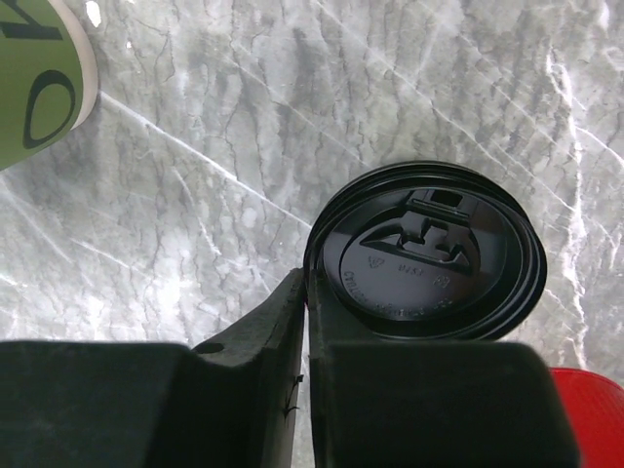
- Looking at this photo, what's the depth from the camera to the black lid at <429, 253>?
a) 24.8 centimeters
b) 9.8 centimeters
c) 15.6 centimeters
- c
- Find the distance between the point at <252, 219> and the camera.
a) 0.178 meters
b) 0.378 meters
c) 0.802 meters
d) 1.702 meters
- a
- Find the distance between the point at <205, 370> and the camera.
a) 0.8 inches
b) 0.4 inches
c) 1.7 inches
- c
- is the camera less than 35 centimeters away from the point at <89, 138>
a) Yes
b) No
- a
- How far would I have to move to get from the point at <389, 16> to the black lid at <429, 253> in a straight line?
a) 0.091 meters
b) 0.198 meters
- a
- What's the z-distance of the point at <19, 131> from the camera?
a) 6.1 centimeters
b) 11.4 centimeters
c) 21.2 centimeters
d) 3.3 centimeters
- b
